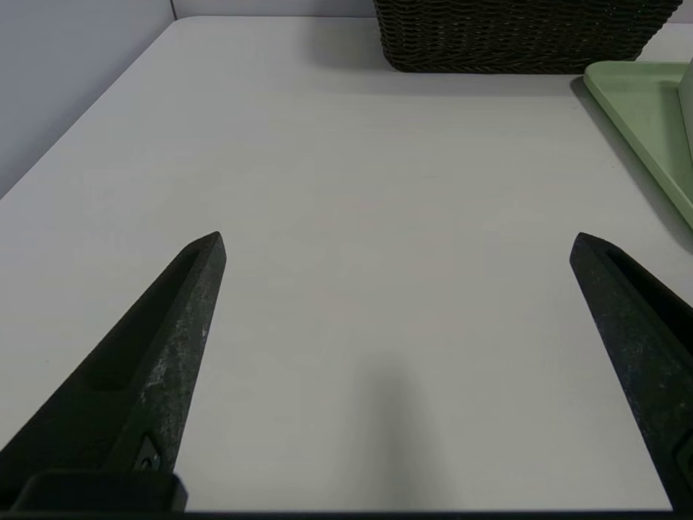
The z-distance from the camera to the point at (349, 427) is 19 cm.
The point at (193, 126) appears at a camera distance of 38 cm.
Depth comparison of the point at (494, 282) and the point at (78, 230): the farther is the point at (78, 230).
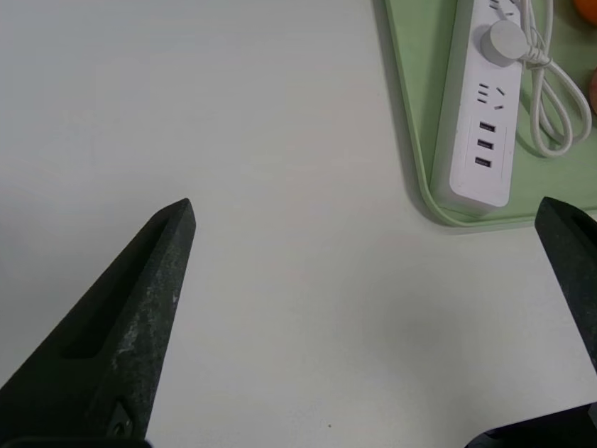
The z-distance from the camera to the point at (237, 132) is 32 cm.
The point at (40, 178) appears at a camera distance of 29 cm.
Depth comparison of the point at (370, 206) and the point at (8, 330): the farther is the point at (370, 206).
